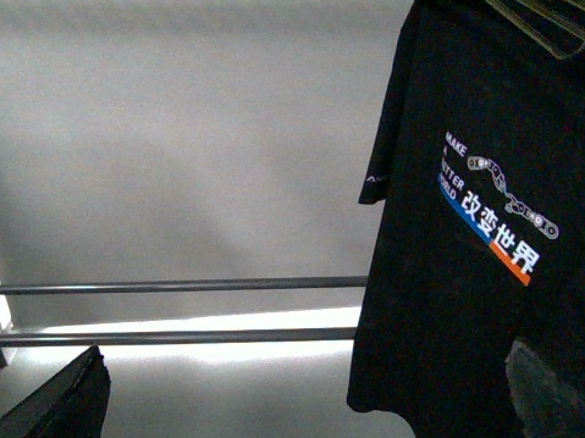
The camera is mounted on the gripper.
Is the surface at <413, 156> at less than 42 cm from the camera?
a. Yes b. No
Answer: b
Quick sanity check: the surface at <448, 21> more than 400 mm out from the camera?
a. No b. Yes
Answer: b
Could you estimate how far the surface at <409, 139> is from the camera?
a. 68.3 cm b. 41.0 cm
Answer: a
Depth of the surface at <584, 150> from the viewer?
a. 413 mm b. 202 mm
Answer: a
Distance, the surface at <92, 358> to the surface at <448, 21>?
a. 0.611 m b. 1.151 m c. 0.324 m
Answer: a
